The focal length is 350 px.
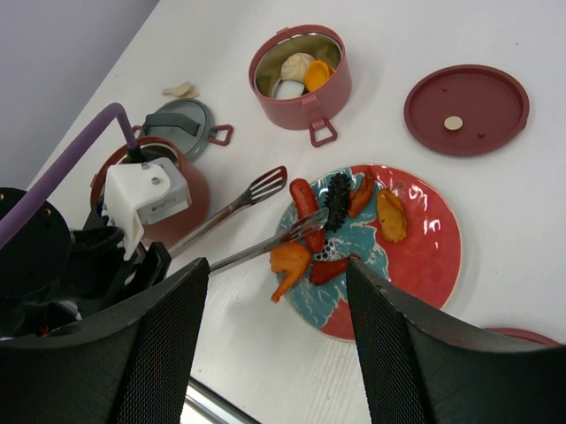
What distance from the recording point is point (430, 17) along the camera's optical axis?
0.536m

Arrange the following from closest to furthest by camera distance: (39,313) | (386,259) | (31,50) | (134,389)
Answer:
(134,389)
(386,259)
(39,313)
(31,50)

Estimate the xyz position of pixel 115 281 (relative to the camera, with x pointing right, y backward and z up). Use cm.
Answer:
(-12.9, -26.5, -5.1)

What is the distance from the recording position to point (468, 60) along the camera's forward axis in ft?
1.580

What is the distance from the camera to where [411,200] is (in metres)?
0.409

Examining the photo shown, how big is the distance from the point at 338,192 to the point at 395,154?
0.103 metres

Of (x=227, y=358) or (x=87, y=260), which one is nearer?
(x=87, y=260)

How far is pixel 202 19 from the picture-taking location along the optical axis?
2.374 ft

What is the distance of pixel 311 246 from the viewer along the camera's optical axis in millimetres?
413

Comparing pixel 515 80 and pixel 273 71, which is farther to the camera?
pixel 273 71

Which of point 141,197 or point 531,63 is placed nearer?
point 141,197

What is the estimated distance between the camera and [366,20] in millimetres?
575

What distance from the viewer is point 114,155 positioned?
1.618 feet

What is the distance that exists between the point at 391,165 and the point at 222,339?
0.312 m

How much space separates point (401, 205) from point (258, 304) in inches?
8.39

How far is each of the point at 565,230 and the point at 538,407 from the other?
0.415 meters

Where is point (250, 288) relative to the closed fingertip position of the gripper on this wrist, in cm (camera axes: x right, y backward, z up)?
(-3.8, -30.1, -7.5)

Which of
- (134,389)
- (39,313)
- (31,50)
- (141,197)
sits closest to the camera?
(134,389)

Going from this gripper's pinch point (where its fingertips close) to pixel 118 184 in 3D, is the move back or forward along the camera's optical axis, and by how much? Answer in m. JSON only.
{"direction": "forward", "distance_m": 0.097}

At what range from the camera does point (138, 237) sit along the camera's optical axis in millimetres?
254

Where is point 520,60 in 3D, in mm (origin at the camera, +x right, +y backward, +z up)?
(317, -456, 206)

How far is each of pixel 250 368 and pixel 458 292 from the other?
25.1cm

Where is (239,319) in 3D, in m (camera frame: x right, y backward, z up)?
(-0.055, -0.438, -0.132)

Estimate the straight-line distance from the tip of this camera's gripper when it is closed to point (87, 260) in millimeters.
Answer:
180

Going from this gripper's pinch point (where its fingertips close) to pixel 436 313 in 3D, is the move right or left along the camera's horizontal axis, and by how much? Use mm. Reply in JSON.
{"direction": "right", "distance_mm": 43}

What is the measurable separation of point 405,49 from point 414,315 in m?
0.544

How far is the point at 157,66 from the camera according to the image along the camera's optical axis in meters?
0.708
